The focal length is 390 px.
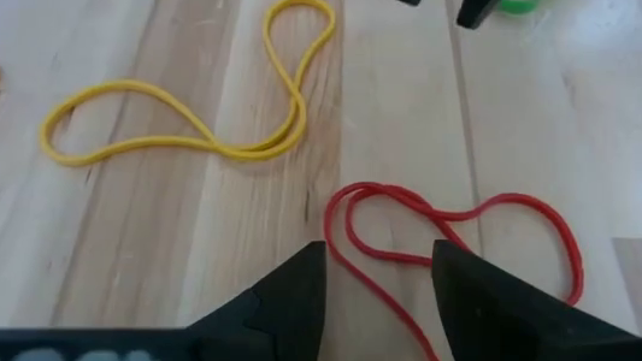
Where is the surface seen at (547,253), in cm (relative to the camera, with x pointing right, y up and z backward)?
(7.0, -2.3, -11.6)

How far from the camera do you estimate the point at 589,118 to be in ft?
0.459

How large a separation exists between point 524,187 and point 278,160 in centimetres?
8.3

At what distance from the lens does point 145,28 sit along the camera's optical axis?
16.1 centimetres

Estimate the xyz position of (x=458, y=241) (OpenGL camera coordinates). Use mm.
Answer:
(42, -19, -117)

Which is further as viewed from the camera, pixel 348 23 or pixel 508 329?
pixel 348 23

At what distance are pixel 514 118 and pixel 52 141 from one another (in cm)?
16.1

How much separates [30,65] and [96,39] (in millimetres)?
24

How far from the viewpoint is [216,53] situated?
0.506 ft

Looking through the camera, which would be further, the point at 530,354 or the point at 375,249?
the point at 375,249

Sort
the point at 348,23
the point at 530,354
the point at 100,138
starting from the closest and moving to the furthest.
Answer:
the point at 530,354 < the point at 100,138 < the point at 348,23

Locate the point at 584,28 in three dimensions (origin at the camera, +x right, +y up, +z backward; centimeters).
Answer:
(11.5, 6.7, -16.2)

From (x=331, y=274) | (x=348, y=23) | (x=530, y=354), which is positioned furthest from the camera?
(x=348, y=23)

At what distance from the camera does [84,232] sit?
120 millimetres

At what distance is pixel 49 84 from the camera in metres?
0.147

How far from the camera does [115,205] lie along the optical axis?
0.409 feet

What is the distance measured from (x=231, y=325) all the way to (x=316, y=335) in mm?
31

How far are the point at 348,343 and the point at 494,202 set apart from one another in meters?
0.064

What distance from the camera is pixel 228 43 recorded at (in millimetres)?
157

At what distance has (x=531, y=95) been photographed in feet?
0.475

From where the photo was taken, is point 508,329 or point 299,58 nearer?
point 508,329

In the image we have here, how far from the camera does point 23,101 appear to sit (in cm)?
14.4

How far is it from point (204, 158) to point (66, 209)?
4.3cm
